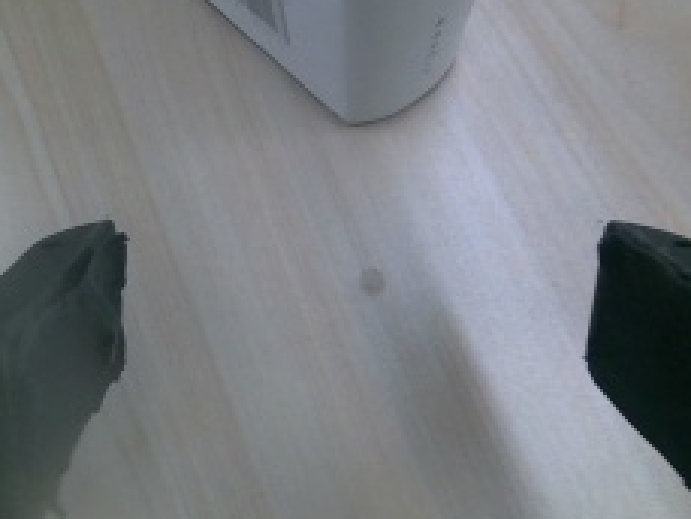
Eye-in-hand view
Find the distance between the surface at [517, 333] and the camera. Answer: ~15.9 cm
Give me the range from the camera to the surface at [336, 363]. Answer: ~15.8 cm
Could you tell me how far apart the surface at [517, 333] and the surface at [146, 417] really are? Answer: ~9.1 cm
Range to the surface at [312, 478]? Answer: ~15.4 cm
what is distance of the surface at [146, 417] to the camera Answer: ~15.6 cm
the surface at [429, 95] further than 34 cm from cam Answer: no
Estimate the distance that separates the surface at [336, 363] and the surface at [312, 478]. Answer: ~2.7 cm
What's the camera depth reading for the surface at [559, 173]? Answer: ~16.6 cm
